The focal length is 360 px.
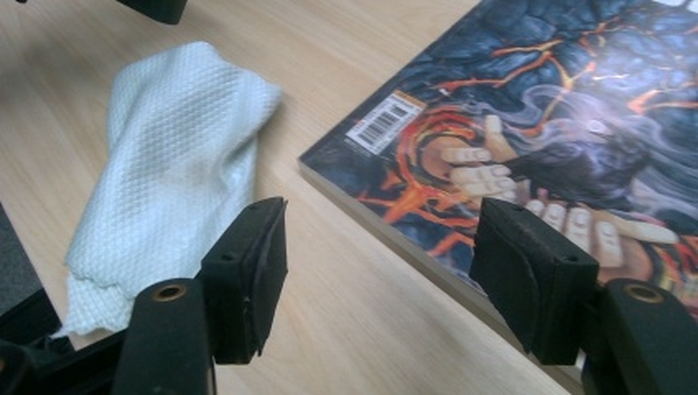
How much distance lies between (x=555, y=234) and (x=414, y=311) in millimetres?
76

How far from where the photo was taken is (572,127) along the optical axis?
165 millimetres

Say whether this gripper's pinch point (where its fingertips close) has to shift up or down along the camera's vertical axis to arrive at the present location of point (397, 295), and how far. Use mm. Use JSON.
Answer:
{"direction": "down", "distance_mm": 33}

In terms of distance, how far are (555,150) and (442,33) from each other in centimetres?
10.8

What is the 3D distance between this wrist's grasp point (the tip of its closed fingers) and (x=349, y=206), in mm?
49

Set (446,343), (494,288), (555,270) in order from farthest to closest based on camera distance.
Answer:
(446,343) > (494,288) > (555,270)

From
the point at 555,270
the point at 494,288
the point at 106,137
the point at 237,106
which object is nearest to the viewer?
the point at 555,270

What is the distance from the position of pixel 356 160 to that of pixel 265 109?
0.180 feet

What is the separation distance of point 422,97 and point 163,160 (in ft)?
0.432

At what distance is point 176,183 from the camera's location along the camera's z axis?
17.1 cm

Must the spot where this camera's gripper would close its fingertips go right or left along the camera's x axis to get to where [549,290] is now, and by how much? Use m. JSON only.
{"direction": "right", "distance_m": 0.030}

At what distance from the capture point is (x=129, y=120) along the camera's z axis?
0.570 feet

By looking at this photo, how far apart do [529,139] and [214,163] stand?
0.149 meters

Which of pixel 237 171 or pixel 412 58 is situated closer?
pixel 237 171

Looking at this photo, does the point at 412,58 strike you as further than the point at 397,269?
Yes

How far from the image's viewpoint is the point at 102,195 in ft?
0.516

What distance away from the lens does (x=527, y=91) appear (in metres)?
0.179

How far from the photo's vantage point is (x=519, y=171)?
0.509ft

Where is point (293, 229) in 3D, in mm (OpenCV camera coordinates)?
(-25, 15, 164)

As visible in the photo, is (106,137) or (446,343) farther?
(106,137)

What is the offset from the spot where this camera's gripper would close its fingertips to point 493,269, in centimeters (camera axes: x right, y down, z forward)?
(2.7, 1.1, -2.4)

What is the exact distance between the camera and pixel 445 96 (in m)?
0.182

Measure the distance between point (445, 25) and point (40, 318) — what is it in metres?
0.431

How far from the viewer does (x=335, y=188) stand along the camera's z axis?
16.1 centimetres

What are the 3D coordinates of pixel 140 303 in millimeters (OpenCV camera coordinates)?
(-36, 18, 62)

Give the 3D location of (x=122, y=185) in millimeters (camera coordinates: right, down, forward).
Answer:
(-102, -6, 160)

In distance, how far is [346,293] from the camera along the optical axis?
0.146 m
